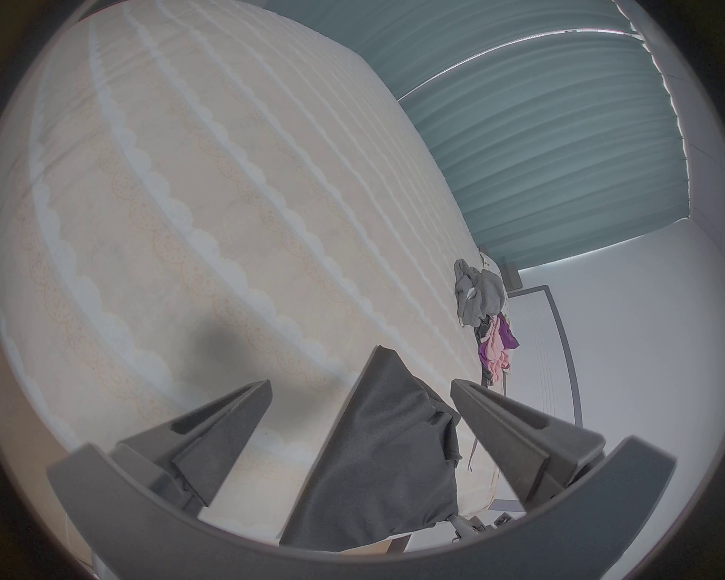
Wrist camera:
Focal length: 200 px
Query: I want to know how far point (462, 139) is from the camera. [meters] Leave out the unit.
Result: 1.046
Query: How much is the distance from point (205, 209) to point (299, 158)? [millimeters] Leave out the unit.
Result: 124
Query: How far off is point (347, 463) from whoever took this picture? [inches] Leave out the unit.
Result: 5.1
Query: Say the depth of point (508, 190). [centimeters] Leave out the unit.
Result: 114.1
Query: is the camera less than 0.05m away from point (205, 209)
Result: no
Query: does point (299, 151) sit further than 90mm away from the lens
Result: yes
